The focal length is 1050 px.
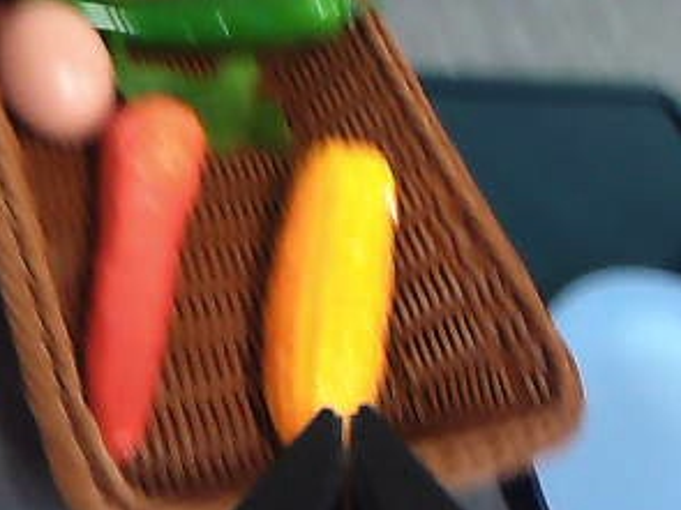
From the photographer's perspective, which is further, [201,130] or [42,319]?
[201,130]

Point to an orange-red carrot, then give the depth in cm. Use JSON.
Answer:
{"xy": [139, 257], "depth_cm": 36.7}

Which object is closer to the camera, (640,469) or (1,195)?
(1,195)

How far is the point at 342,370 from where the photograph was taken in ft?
1.20

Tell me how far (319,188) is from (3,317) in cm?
12.5

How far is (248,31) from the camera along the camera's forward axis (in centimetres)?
45.3

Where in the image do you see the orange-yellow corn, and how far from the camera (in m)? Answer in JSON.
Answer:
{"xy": [331, 287], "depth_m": 0.380}

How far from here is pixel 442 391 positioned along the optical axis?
0.42 m

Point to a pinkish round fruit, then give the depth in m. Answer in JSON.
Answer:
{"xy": [54, 68], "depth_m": 0.390}

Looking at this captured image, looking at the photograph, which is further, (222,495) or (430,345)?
(430,345)

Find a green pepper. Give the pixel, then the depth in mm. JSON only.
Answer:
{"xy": [197, 10], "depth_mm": 449}

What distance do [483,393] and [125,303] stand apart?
14.2cm

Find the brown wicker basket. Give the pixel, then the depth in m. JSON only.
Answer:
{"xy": [481, 319], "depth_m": 0.413}

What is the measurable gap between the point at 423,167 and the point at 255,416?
12.7 cm

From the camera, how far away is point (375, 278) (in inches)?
15.42

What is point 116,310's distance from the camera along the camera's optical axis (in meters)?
0.35

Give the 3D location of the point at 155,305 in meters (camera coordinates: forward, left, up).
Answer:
(0.363, 0.063, -0.017)

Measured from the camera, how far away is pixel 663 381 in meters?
0.51

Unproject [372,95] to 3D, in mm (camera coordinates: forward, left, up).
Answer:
(459, -14, 70)

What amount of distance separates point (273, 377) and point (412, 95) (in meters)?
0.15

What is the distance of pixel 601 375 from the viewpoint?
489 mm

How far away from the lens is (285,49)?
1.599 ft
